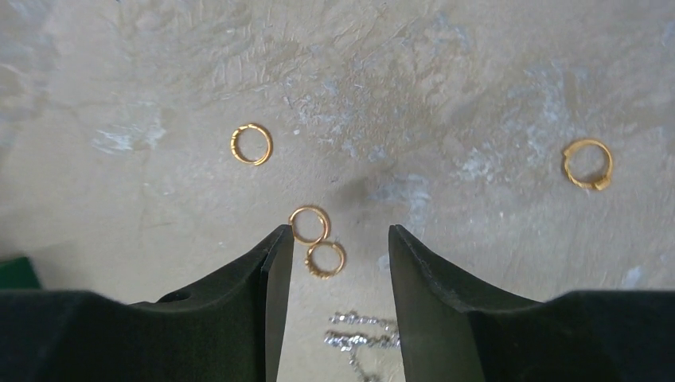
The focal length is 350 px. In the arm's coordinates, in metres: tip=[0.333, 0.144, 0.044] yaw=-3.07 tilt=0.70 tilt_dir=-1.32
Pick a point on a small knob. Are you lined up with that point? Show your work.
Small knob: at (587, 163)
Going straight down, the gripper lands at: (350, 212)
Gap right in the picture ≈ 0.114 m
Gap up in the picture ≈ 0.028 m
Picture right, in the arm's axes = (cos(yaw), sin(yaw)) = (cos(-3.07), sin(-3.07)) = (-0.997, -0.072)
Picture up, in the arm's axes = (-sin(yaw), cos(yaw)) = (0.072, -0.997)
Move = gap right × picture right + gap up × picture up = 0.114 × (-0.997, -0.072) + 0.028 × (0.072, -0.997) = (-0.112, -0.036) m
New position = tip + move = (0.333, 0.144) + (-0.112, -0.036) = (0.221, 0.108) m
Distance to move = √((-0.112)² + (-0.036)²) = 0.118 m
Lined up (within 0.02 m)? 0.118 ≥ 0.02, so no
